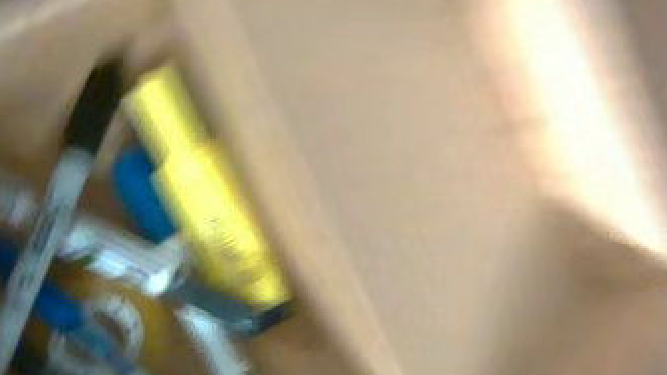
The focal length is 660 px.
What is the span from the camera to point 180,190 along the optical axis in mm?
271

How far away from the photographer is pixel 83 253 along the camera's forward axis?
262 millimetres

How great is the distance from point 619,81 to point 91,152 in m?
0.260

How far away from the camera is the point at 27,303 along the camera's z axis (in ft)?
0.798

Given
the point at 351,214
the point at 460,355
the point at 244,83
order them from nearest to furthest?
the point at 244,83, the point at 351,214, the point at 460,355

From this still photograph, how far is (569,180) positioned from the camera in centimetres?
27.9

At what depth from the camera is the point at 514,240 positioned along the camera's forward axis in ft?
0.855

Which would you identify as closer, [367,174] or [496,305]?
[367,174]

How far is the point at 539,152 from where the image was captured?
27.8cm

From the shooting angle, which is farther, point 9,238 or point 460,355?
point 9,238

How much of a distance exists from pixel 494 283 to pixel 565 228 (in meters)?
0.057

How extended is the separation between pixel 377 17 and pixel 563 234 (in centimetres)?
12.7

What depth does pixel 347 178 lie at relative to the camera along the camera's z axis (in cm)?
20.8

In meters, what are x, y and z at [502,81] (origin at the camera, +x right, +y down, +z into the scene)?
(0.070, -0.044, 0.273)

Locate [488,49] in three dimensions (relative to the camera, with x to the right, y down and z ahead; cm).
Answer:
(6.3, -5.6, 27.0)

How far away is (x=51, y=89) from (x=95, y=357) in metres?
0.113

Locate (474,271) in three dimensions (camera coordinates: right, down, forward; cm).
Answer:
(5.1, 3.1, 24.1)

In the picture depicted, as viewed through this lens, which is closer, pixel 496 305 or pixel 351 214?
pixel 351 214

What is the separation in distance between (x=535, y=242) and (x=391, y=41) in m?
0.103

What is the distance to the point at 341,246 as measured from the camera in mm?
202

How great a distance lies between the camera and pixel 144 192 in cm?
26.9

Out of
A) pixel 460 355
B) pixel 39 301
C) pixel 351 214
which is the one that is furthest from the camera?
pixel 39 301

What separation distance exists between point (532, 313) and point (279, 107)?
0.448ft
